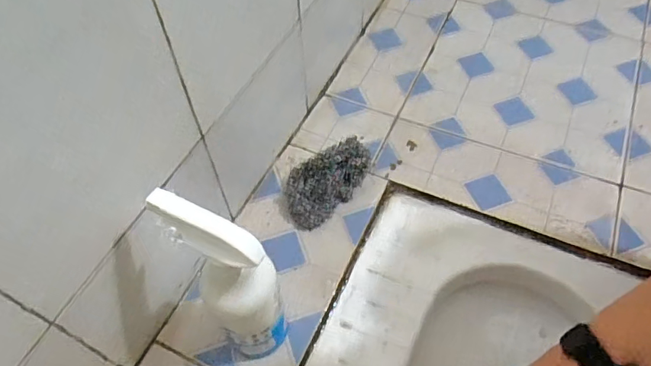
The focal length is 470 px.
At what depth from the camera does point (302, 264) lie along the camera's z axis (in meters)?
0.548

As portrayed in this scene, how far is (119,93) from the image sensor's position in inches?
15.26

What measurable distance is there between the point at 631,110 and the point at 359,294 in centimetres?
46.0

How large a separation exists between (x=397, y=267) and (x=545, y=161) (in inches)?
9.63

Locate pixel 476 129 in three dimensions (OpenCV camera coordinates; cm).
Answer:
(20.8, -7.3, 65.1)

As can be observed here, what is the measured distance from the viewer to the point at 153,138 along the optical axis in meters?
0.411

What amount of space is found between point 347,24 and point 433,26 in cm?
14.7

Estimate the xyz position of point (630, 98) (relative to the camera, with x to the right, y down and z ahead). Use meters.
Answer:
(0.429, -0.119, 0.665)

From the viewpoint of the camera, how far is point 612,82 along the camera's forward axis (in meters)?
0.683

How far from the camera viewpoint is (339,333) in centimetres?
50.7

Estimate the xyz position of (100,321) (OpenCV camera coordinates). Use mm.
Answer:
(-196, 121, 413)

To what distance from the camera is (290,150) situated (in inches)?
25.40

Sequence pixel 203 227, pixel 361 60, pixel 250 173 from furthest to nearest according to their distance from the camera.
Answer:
pixel 361 60 > pixel 250 173 > pixel 203 227

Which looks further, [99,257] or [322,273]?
[322,273]

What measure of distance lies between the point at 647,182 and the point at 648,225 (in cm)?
6.5

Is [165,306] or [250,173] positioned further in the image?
[250,173]

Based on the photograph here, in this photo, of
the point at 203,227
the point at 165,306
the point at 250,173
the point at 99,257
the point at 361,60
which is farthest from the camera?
the point at 361,60

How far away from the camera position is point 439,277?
1.789 ft

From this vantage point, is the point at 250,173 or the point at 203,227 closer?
the point at 203,227

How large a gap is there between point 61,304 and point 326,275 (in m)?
0.274

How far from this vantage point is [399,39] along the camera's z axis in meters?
0.762

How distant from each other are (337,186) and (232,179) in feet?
0.491

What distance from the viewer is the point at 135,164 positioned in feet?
1.329
